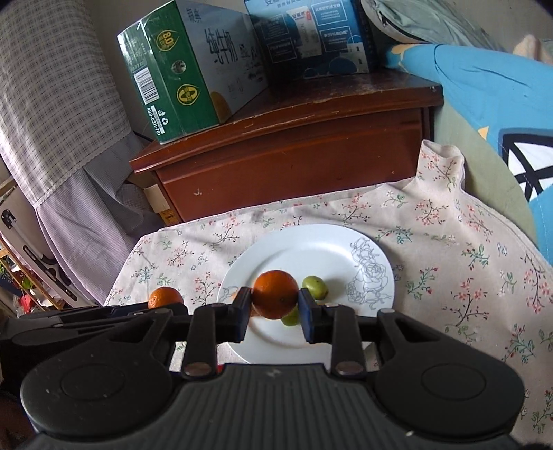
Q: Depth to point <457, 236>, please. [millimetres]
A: 270 millimetres.
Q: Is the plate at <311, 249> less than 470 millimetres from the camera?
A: Yes.
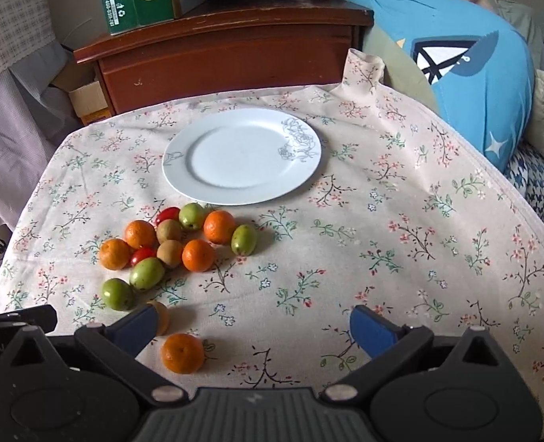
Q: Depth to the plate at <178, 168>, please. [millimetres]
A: 354 millimetres.
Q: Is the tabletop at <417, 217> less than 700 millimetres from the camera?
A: Yes.
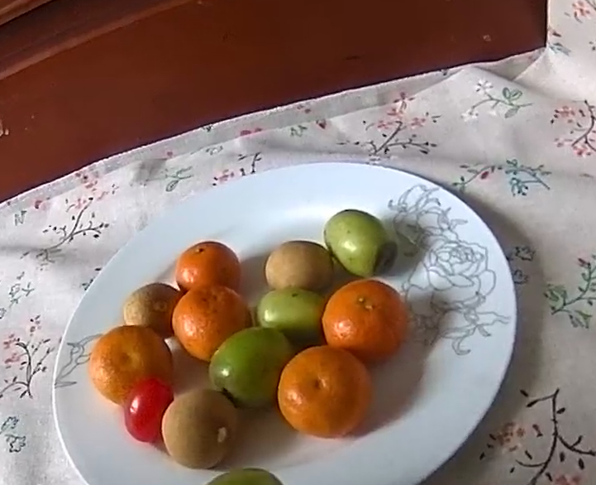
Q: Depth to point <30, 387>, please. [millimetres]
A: 282 millimetres.
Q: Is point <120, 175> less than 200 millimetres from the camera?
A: No.
